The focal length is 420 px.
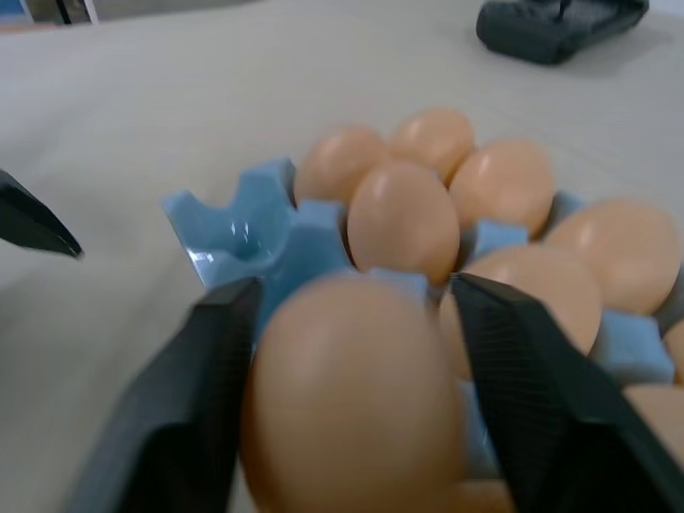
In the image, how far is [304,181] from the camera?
18.1cm

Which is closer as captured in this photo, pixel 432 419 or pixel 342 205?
pixel 432 419

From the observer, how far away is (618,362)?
12.6 cm

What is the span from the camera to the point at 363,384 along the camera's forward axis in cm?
7.0

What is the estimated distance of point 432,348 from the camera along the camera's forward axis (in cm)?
7.9

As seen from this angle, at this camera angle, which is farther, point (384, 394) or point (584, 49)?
point (584, 49)

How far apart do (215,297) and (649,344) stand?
0.133 metres

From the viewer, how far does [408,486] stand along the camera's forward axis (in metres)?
0.068

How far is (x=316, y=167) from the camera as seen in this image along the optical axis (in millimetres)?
178

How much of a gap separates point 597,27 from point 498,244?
1.276 feet

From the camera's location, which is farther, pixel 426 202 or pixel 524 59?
pixel 524 59

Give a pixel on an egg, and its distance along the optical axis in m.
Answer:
[348,395], 0.069 m

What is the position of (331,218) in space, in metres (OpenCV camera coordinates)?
(-0.001, -0.013, 0.156)

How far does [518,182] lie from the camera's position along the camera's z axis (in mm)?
169

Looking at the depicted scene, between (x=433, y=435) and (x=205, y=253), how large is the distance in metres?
0.107

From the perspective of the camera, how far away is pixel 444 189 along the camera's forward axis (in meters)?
0.158

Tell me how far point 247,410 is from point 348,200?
112 mm

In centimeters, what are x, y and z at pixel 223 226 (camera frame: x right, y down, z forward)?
(-4.8, -1.2, 18.0)
